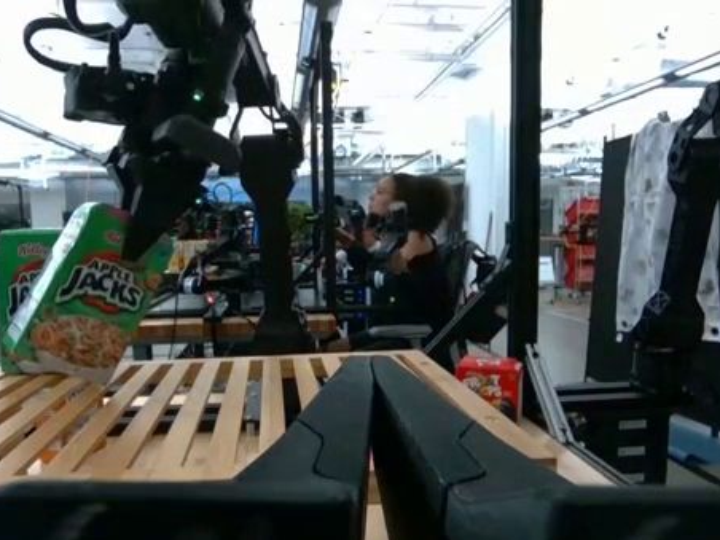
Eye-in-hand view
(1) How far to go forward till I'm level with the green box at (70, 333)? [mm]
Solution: 259 mm
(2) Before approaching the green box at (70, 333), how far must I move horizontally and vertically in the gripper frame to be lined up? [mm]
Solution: Left by 206 mm, down by 108 mm
